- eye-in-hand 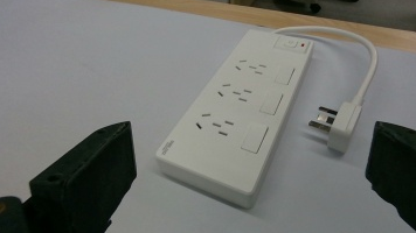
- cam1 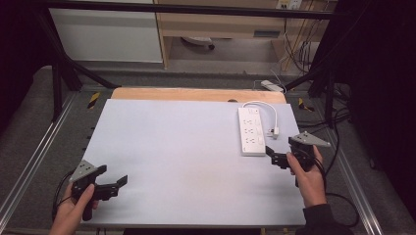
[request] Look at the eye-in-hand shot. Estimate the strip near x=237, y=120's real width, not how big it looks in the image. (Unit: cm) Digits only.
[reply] 8.6
